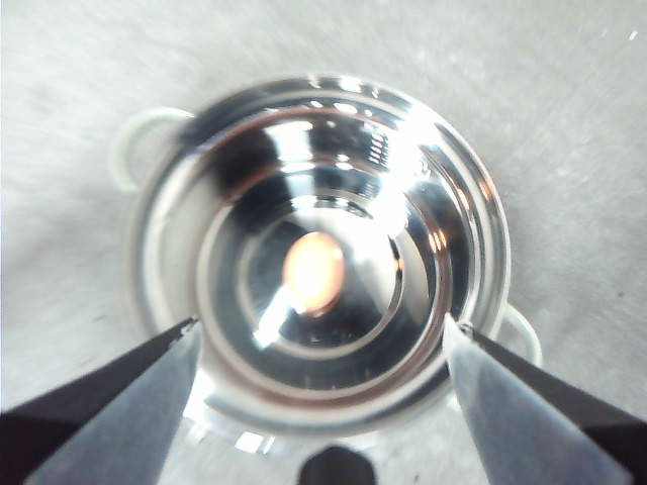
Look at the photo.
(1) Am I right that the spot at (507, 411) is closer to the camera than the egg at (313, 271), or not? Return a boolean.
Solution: True
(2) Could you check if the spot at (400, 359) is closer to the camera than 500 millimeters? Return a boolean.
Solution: True
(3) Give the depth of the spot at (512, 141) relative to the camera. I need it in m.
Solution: About 0.439 meters.
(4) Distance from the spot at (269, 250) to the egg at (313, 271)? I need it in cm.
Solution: I'd say 4.0 centimeters.
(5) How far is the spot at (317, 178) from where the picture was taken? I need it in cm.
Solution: Somewhere near 35.1 centimeters.
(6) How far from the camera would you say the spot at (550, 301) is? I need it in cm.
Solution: About 39.9 centimeters from the camera.
